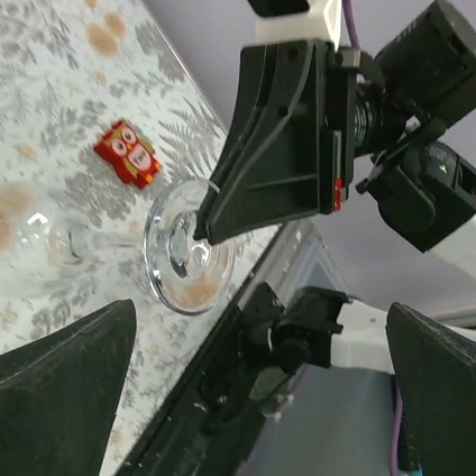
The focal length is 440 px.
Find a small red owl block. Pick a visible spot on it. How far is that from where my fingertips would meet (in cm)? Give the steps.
Where the fingertips would meet: pixel (261, 312), depth ≈ 14.9 cm
Small red owl block: pixel (122, 147), depth ≈ 48.2 cm
Forward = object depth - fingertip depth = 48.2 - 14.9 = 33.3 cm
Right of the fingertips ≈ -15.5 cm
Down from the fingertips ≈ -14.0 cm
Total distance = √(forward² + right² + down²) = √(33.3² + (-15.5)² + (-14.0)²) = 39.3 cm
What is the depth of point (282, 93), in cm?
24.4
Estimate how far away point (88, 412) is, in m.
0.109
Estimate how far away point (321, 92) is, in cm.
25.1
